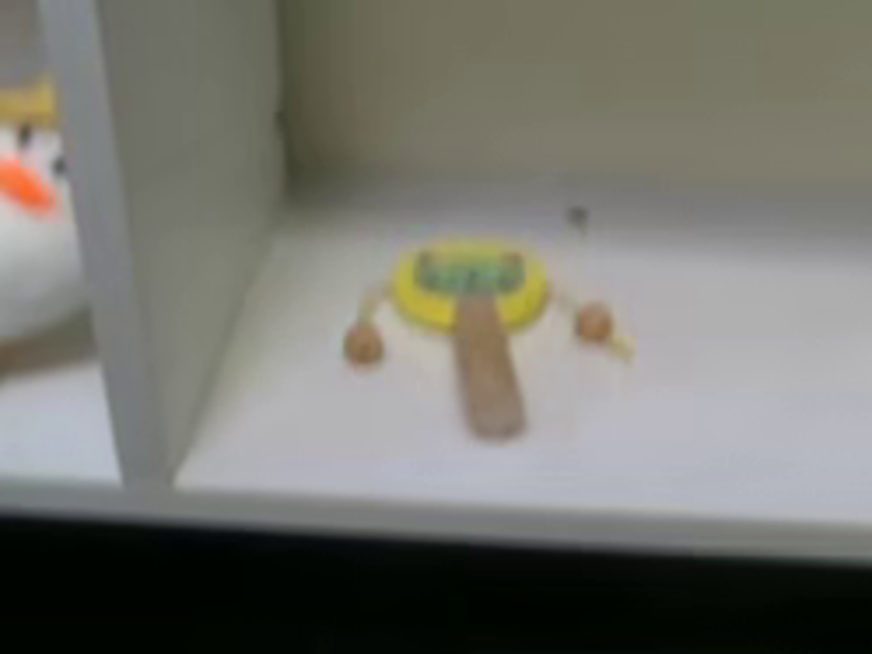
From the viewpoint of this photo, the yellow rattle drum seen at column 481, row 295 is 36.4 cm away.
